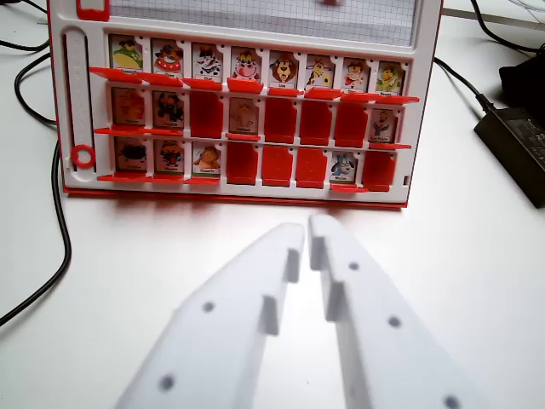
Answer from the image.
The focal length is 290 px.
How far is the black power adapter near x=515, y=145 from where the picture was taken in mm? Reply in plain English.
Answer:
Seen from the camera, the black power adapter near x=515, y=145 lies at a depth of 323 millimetres.
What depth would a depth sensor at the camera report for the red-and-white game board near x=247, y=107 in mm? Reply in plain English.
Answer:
From where the picture was taken, the red-and-white game board near x=247, y=107 is about 251 millimetres away.
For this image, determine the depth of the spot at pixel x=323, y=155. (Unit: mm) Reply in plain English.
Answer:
The spot at pixel x=323, y=155 is at a depth of 265 millimetres.
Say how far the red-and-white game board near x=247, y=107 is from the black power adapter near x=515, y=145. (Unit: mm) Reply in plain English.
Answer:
distance from the red-and-white game board near x=247, y=107 to the black power adapter near x=515, y=145 is roughly 296 millimetres
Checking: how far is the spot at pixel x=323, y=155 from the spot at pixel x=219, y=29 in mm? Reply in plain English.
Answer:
The Euclidean distance from the spot at pixel x=323, y=155 to the spot at pixel x=219, y=29 measures 133 millimetres.
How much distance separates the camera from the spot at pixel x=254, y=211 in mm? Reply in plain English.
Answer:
From where the picture was taken, the spot at pixel x=254, y=211 is about 270 millimetres away.
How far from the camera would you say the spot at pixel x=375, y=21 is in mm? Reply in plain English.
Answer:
The z-distance from the camera to the spot at pixel x=375, y=21 is 244 millimetres.
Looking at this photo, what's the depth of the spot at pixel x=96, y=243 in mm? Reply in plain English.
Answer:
From the viewpoint of this photo, the spot at pixel x=96, y=243 is 236 millimetres away.
